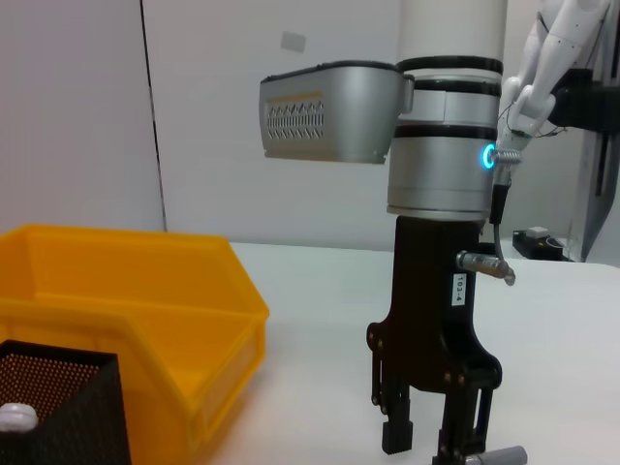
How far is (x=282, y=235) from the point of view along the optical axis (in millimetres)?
821

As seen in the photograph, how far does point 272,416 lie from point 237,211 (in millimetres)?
421

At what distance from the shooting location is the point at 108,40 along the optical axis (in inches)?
27.83

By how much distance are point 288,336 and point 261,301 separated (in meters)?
0.105

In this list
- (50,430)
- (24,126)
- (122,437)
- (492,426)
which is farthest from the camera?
(24,126)

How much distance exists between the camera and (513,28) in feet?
7.418

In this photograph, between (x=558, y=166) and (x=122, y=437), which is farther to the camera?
(x=558, y=166)

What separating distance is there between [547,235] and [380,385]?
1964 millimetres

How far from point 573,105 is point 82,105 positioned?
5.168 feet

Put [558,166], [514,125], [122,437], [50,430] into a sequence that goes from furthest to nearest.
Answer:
[558,166], [514,125], [122,437], [50,430]

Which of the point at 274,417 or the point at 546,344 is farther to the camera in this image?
the point at 546,344

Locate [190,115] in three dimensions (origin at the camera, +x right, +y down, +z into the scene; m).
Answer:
(-0.152, -0.160, 0.795)

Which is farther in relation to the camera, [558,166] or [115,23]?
[558,166]

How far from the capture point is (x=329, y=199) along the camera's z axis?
791 mm

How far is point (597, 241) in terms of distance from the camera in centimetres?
189.0

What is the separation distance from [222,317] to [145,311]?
6.9 cm

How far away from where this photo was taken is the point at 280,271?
2.358ft

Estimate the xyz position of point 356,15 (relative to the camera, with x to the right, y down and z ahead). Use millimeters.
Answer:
(64, -265, 717)

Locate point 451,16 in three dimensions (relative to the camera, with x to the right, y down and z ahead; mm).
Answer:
(69, -102, 278)

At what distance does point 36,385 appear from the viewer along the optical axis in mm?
335

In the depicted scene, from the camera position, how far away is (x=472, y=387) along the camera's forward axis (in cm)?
29.3

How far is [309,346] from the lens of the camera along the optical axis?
0.542 meters

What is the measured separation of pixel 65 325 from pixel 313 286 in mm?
354
